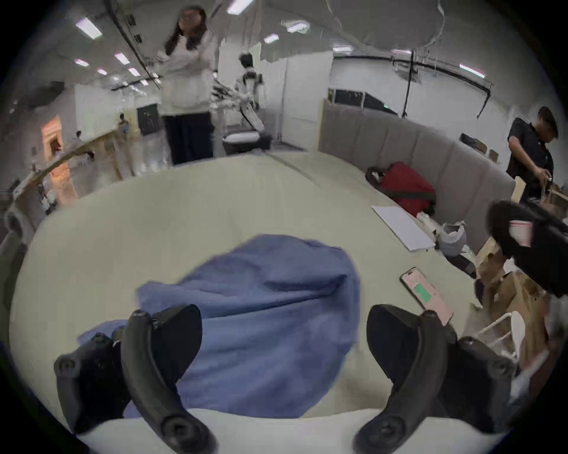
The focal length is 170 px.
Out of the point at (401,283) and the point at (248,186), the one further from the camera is the point at (248,186).
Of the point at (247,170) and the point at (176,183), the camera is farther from the point at (247,170).
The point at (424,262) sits 372 mm from the camera.
